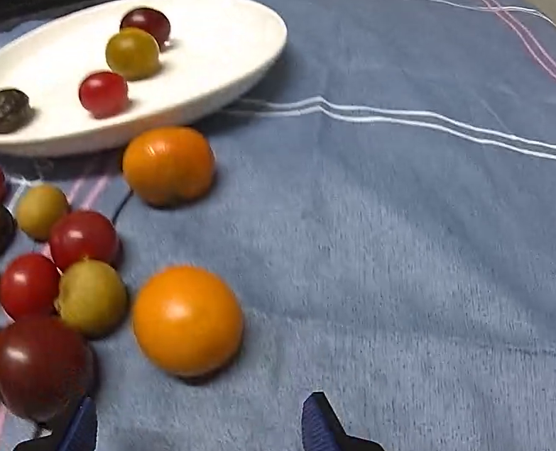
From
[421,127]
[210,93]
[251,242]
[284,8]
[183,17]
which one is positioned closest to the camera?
[251,242]

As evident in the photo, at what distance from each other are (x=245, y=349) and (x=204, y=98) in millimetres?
133

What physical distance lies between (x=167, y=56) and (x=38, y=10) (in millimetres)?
259

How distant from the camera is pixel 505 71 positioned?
320 mm

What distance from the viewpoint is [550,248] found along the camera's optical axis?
185 mm

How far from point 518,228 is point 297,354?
129mm

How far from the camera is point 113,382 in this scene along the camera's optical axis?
0.144 metres

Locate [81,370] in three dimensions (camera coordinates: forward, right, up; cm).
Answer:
(12.8, -6.5, -4.7)

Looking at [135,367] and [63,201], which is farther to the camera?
[63,201]

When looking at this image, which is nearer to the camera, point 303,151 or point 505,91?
point 303,151

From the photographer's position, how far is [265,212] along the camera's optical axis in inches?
8.00

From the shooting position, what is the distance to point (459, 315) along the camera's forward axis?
162mm

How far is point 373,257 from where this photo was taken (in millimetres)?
184

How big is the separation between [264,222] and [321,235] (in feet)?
0.087

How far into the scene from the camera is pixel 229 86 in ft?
0.749

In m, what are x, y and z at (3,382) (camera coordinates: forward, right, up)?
(0.114, -0.087, -0.049)

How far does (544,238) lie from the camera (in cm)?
19.0

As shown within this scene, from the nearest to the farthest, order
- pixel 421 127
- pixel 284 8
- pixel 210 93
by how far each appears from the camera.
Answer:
pixel 210 93
pixel 421 127
pixel 284 8

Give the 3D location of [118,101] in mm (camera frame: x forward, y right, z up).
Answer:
(253, -96, 80)

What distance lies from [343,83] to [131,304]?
0.684 feet

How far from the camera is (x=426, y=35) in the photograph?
0.365 m

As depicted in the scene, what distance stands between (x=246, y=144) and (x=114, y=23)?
238 mm

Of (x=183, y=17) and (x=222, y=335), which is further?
(x=183, y=17)
